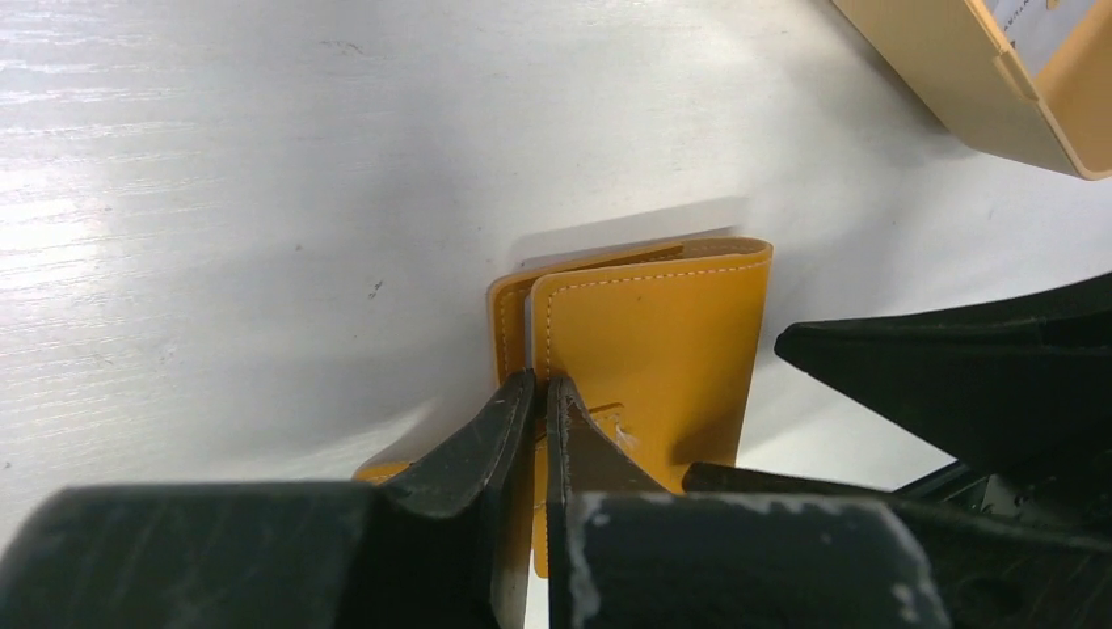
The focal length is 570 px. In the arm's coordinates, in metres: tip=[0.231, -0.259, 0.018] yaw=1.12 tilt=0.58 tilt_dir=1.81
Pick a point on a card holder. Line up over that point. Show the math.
Card holder: at (635, 320)
Spot straight below the gripper: (524, 355)
Offset right in the image ≈ 0.024 m
Offset up in the image ≈ 0.015 m
Image right, in the arm's axes = (cos(yaw), sin(yaw)) = (cos(1.12), sin(1.12)) = (0.436, 0.900)
Image up, in the arm's axes = (-sin(yaw), cos(yaw)) = (-0.900, 0.436)
Move = offset right * image right + offset up * image up = 0.024 * (0.436, 0.900) + 0.015 * (-0.900, 0.436) = (-0.003, 0.028) m
New position = tip + move = (0.231, -0.259) + (-0.003, 0.028) = (0.228, -0.231) m
Distance to move = sqrt((-0.003)^2 + 0.028^2) = 0.028 m
Already lined up (within 0.02 m)? 0.028 >= 0.02, so no
